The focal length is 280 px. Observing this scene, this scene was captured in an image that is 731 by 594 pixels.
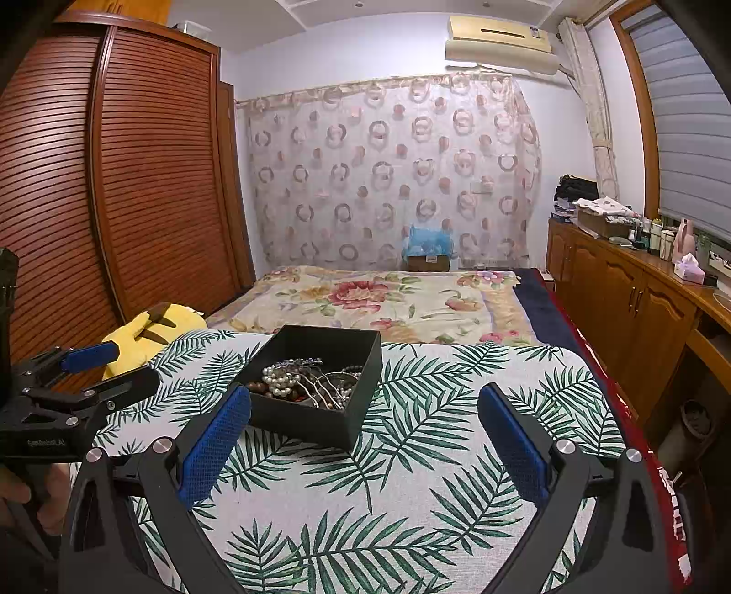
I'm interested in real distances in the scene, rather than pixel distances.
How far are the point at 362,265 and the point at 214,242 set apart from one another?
126.9cm

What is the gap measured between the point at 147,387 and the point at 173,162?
1193 mm

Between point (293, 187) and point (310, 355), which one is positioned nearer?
point (310, 355)

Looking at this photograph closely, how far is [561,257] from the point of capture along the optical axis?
5.373ft

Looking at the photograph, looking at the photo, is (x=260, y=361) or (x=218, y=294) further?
(x=218, y=294)

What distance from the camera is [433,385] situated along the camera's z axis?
1.015 feet

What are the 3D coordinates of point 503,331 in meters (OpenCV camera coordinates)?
(0.479, 0.081, 0.887)

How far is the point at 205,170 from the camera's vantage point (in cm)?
106.8

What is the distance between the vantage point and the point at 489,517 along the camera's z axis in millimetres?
158

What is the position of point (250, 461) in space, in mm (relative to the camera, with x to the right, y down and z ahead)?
(-111, 149, 228)

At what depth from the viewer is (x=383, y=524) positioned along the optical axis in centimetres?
16.9

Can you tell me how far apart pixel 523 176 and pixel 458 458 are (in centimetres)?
213.5

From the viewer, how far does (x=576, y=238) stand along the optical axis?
1.402m

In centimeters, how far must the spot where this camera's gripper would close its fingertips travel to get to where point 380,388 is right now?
19.4

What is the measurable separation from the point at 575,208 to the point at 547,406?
1.874 meters

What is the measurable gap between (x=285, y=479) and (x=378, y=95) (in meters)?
2.261

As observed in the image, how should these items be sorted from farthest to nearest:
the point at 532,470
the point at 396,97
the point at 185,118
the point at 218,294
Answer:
the point at 396,97
the point at 218,294
the point at 185,118
the point at 532,470

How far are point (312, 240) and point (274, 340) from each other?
6.642ft

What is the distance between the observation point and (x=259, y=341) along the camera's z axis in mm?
426

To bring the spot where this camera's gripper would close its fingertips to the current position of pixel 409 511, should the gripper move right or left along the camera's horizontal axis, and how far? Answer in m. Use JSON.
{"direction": "right", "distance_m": 0.035}

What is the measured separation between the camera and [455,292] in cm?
122.2

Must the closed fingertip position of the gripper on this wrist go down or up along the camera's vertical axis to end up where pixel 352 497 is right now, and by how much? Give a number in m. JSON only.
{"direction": "down", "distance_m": 0.120}

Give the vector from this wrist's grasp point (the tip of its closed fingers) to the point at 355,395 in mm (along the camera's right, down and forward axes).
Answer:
(-9, 40, 109)

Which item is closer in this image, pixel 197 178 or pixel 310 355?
pixel 310 355

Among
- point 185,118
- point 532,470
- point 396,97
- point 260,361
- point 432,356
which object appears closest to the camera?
point 532,470

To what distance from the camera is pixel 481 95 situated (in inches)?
58.66

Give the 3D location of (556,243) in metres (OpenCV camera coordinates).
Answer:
(1.435, -0.482, 1.705)
